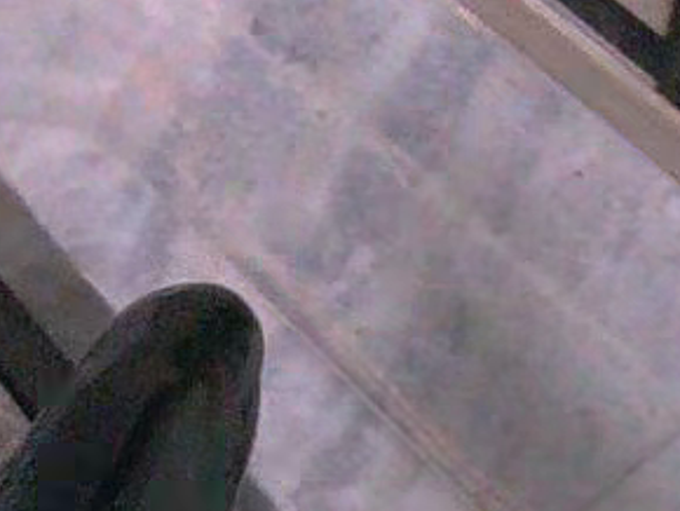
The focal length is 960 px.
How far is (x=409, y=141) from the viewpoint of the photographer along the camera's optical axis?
32.83 inches

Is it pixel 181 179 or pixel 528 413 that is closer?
pixel 528 413

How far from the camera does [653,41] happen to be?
2.370 feet

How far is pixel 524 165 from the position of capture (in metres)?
0.800

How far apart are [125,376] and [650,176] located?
0.743 metres

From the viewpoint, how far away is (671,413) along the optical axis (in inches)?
27.69

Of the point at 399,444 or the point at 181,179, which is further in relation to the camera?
the point at 181,179

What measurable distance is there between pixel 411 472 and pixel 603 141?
0.316 meters

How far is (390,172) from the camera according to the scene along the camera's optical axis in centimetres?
82.8

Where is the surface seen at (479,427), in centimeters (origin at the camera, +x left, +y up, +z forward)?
(-10.9, -13.5, 73.8)

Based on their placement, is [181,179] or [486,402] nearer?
[486,402]

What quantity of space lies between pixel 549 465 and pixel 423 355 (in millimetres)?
134

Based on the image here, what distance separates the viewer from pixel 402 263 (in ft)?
2.619

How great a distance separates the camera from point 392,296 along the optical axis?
0.791 meters

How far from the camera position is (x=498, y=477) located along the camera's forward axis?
72.2 centimetres

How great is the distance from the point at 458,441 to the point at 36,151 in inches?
18.77

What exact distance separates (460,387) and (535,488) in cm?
9.8

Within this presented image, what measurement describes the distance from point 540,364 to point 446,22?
32.6 centimetres

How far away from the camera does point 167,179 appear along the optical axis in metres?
0.879

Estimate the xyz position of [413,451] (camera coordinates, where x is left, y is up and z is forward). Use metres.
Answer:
(-0.058, -0.154, 0.744)

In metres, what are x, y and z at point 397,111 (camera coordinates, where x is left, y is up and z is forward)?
(-0.051, 0.126, 0.847)
